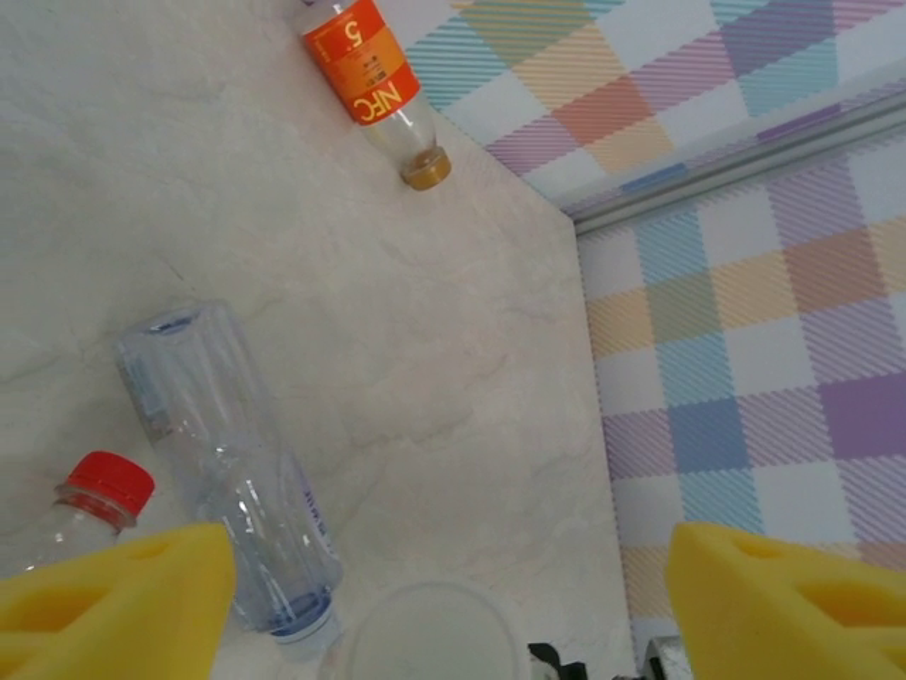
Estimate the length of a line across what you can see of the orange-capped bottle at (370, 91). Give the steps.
True size ≈ 5.7 cm
Opposite edges: (346, 106), (411, 69)
Size in pixels = √((411 − 346)² + (106 − 69)²) = 75 px
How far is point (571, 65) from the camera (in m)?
0.55
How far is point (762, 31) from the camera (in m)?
0.52
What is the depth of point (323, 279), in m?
0.39
